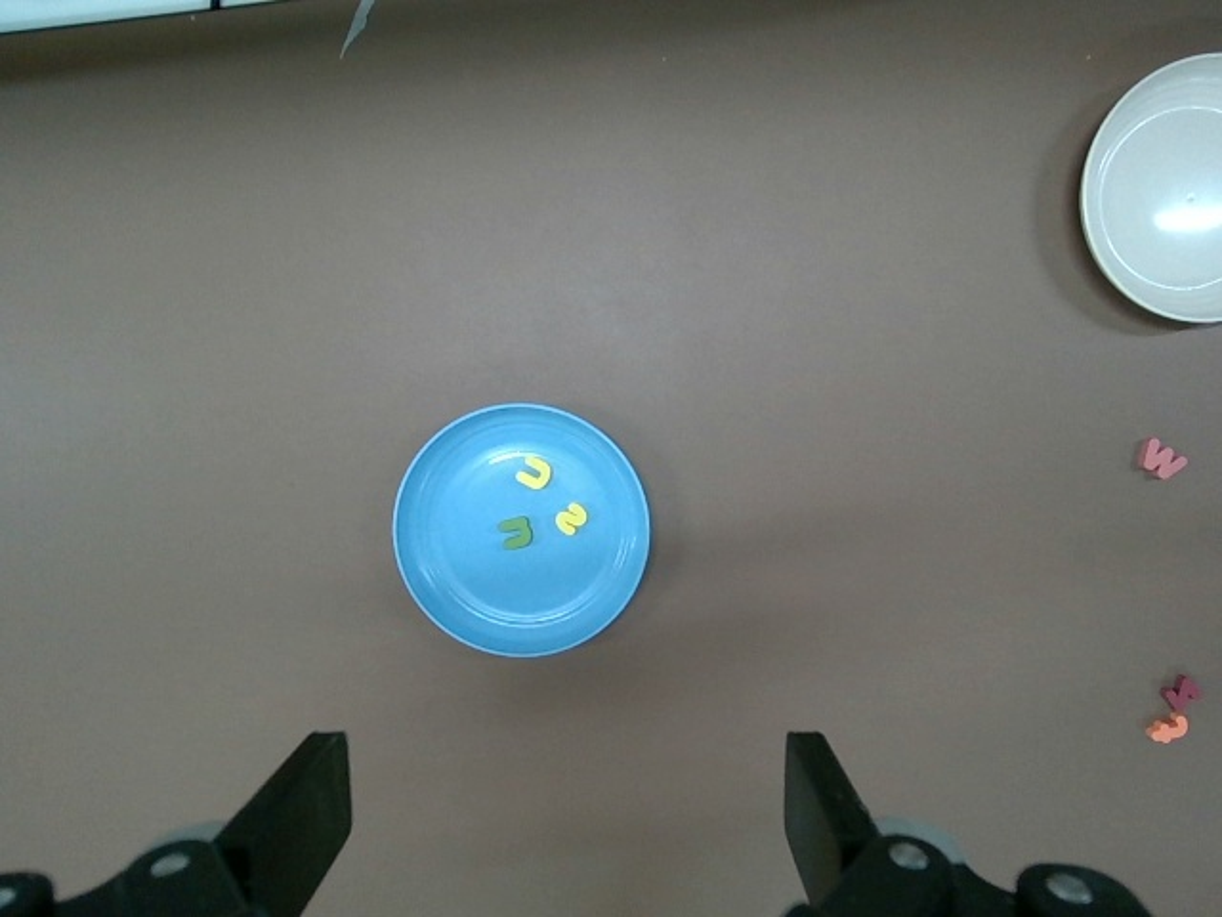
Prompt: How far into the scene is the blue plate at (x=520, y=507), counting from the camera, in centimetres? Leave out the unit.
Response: 58.6

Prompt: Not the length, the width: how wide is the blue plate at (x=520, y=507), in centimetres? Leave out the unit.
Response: 19.7

